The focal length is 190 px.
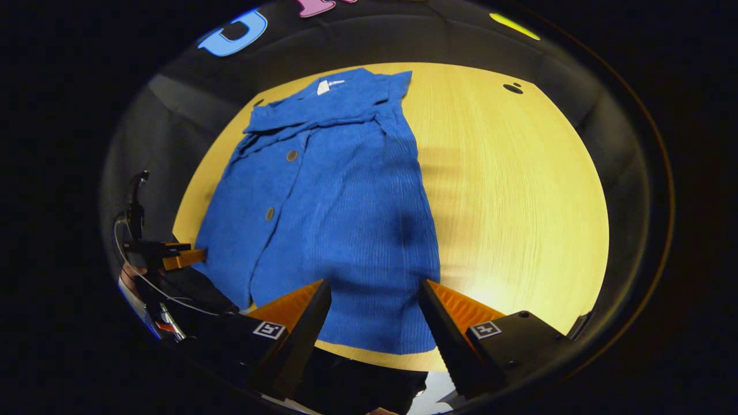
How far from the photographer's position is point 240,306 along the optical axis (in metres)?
0.181

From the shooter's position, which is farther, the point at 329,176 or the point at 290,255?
the point at 329,176

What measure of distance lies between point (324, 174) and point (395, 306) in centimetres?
19.7

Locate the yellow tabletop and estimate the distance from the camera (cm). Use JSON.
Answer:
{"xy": [518, 202], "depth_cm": 17.3}

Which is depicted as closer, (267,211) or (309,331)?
(309,331)

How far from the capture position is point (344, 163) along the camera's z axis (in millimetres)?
235

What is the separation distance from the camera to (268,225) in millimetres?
215

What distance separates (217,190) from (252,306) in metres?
0.279

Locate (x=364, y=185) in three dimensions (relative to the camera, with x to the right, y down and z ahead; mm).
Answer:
(-6, -36, 214)

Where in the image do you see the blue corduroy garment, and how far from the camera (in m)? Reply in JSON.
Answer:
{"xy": [335, 218], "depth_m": 0.205}

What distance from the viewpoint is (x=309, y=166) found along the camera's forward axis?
0.249 m

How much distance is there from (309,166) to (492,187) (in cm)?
24.8

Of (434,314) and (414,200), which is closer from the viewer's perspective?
(434,314)

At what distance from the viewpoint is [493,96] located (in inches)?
9.91

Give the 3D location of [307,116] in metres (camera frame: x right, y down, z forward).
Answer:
(-0.122, -0.211, 0.300)

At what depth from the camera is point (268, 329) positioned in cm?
6.1

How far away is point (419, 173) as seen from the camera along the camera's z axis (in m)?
0.202

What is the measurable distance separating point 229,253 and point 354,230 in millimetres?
202

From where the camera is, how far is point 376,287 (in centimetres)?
16.6
